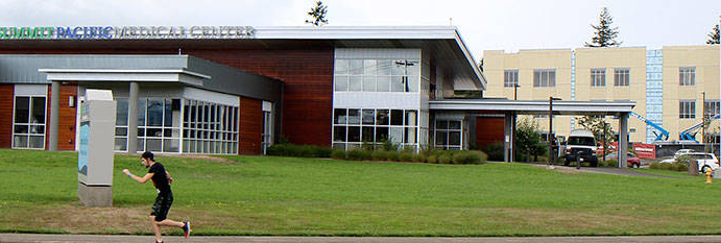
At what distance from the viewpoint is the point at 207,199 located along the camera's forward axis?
20297mm

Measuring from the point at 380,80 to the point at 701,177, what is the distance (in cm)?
1638

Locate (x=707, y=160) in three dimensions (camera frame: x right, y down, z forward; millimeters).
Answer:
(22481, 2470, 60141)

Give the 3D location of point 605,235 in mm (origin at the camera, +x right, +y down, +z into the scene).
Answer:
(4644, 2149, 17609)

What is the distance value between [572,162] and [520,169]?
55.9 feet

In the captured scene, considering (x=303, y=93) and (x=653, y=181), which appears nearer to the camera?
(x=653, y=181)

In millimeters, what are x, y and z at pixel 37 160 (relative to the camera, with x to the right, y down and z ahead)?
(-11157, 1332, 31197)

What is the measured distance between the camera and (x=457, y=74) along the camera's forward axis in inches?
2685

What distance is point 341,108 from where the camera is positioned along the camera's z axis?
48697 millimetres

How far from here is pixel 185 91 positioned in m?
38.6

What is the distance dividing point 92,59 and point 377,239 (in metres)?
27.6

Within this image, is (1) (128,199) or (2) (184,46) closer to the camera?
(1) (128,199)

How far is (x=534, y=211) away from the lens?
2121 centimetres

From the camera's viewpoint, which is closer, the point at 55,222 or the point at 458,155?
the point at 55,222

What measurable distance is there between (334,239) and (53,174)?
13.6 m

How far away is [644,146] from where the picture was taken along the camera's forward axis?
2963 inches

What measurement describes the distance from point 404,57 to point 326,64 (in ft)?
14.0

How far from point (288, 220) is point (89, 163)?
4.06 m

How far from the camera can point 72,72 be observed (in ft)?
124

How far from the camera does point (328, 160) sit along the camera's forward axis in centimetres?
4422

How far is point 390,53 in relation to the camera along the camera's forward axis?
4820 cm

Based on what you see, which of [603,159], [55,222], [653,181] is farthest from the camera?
[603,159]

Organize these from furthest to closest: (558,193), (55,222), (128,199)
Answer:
1. (558,193)
2. (128,199)
3. (55,222)
